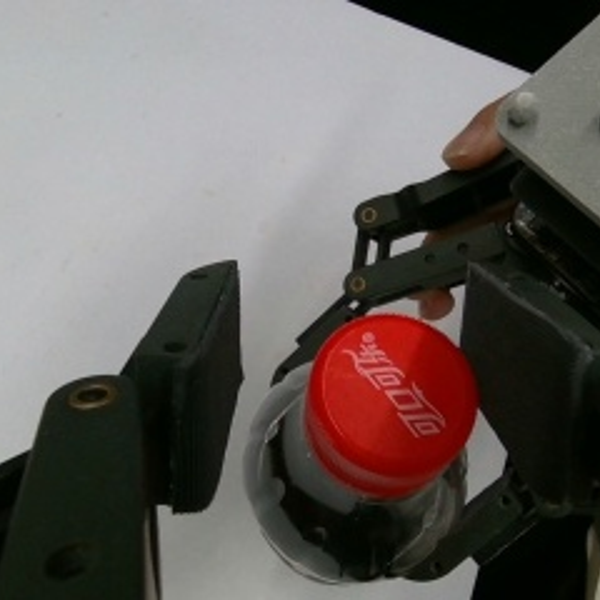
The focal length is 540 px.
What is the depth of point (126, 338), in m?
0.29
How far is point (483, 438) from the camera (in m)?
0.30
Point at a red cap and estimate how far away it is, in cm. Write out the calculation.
Pixel: (391, 411)
Edges: (349, 483), (428, 325)
Size in pixels = sqrt((428 - 349)^2 + (483 - 325)^2) = 177 px
Physical size ≈ 3.6 cm
Distance = focal length * physical size / size in pixels = 540 * 3.6 / 177 = 11.0 cm
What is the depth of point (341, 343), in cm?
11.1
